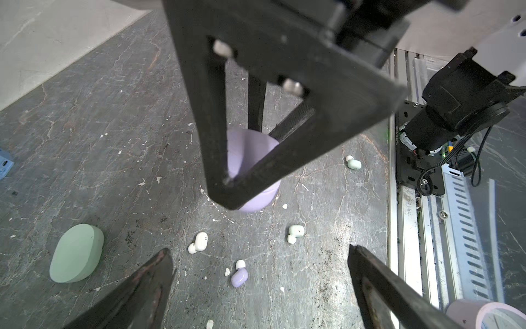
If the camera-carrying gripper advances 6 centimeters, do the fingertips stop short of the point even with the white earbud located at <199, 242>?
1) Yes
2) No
1
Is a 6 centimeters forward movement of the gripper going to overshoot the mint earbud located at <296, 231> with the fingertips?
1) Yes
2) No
2
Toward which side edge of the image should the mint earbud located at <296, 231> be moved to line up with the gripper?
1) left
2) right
1
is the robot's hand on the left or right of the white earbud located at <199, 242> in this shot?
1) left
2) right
2
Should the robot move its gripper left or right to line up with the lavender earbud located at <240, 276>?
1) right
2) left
2
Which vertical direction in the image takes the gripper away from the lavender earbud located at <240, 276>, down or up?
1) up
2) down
1
